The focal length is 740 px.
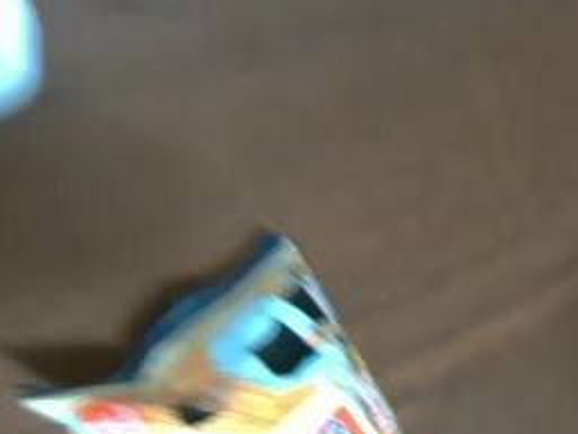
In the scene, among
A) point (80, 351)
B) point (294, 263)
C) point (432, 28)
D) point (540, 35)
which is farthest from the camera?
point (540, 35)

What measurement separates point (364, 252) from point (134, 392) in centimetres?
14.5

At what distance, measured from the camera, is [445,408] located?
34.3cm

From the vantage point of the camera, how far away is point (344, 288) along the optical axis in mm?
347

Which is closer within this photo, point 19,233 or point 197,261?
point 19,233

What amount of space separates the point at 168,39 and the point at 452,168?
16.3 cm

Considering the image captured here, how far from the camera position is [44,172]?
31.5cm

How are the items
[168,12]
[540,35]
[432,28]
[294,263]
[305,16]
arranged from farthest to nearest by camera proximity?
[540,35]
[432,28]
[305,16]
[168,12]
[294,263]

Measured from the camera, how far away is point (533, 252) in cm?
40.0

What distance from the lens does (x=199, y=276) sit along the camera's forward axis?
323 mm

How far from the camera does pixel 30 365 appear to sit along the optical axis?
284 mm

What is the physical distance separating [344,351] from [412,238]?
10.1cm

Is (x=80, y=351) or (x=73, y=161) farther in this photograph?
(x=73, y=161)

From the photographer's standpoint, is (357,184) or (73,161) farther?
(357,184)

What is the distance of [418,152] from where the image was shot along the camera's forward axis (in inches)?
15.58

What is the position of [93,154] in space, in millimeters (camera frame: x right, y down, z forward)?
(-84, -27, 327)

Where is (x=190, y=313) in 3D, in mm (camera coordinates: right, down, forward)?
(-39, 39, 296)

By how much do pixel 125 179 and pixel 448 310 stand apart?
0.168 meters

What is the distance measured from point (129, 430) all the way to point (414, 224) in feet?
0.621

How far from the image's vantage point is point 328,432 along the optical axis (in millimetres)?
261

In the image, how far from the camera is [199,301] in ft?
0.992

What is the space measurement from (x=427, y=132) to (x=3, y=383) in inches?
9.77

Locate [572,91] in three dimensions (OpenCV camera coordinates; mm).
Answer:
(181, -80, 463)
